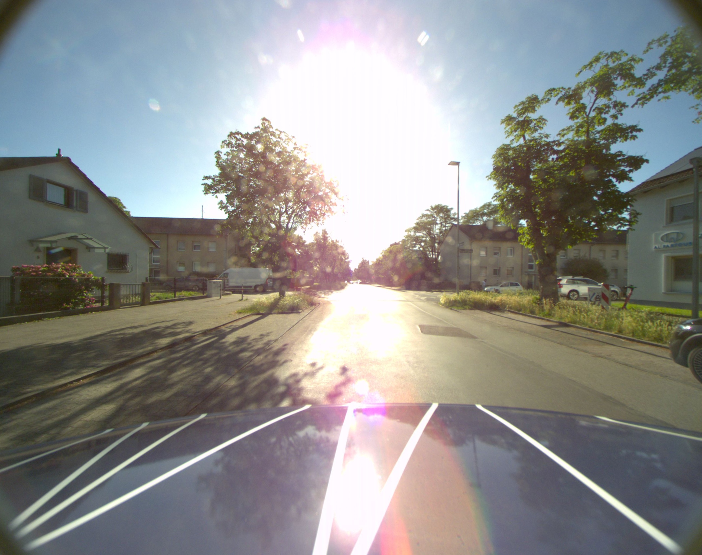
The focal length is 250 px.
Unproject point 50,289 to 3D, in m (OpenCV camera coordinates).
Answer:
(-9.71, 0.28, 7.93)

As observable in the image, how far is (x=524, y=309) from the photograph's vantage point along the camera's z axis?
412 inches

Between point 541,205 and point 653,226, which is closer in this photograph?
point 541,205

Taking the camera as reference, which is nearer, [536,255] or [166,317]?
[166,317]

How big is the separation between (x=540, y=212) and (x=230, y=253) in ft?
111

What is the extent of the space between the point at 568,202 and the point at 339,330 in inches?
342

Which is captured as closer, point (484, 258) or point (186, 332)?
point (186, 332)

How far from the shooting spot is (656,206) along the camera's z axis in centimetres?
1260

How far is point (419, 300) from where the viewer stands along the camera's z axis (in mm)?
18379

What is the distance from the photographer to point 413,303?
16144mm

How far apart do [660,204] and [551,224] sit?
893 centimetres

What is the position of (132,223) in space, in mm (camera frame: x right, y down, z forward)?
(-11645, -2990, 13040)

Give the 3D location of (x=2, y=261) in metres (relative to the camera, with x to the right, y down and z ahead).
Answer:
(-11.93, -0.63, 8.39)

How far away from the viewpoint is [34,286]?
7.63 m

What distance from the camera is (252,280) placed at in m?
24.9

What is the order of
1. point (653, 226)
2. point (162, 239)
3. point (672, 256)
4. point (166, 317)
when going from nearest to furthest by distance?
point (166, 317), point (672, 256), point (653, 226), point (162, 239)

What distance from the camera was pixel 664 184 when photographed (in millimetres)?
12116

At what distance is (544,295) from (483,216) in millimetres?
46732

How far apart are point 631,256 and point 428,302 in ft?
36.4

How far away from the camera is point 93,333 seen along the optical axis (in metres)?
6.65

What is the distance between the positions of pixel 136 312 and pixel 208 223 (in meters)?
30.2

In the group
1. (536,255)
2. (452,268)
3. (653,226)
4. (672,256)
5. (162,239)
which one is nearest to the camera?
(536,255)

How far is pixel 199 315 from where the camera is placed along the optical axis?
9705 millimetres
